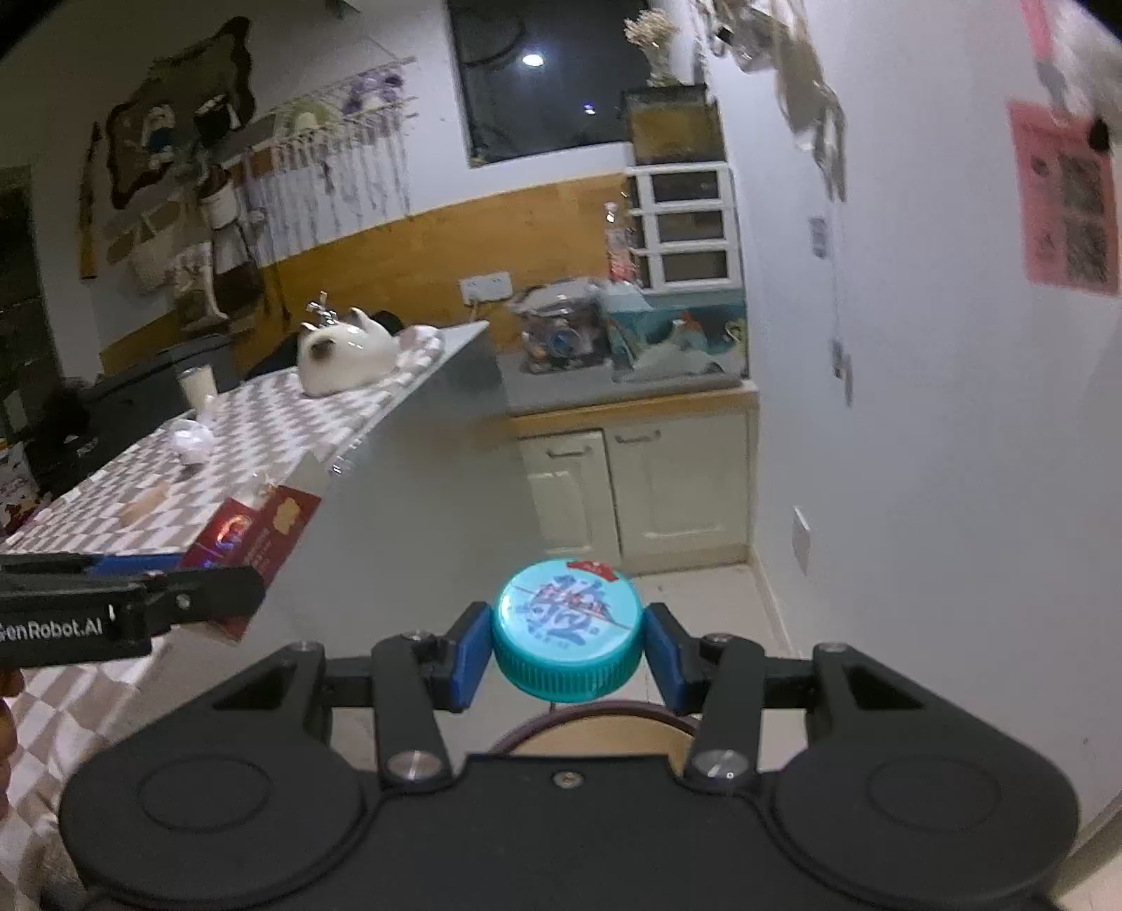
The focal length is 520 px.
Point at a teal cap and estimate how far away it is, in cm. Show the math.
Pixel: (566, 635)
Endpoints: (492, 631), (642, 631)
Apparent span = 642 - 492 = 150 px
True span ≈ 3.9 cm
Depth = focal length * true span / apparent span = 520 * 3.9 / 150 = 13.5 cm
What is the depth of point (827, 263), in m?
0.605
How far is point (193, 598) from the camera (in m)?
0.121
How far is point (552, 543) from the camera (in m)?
1.367
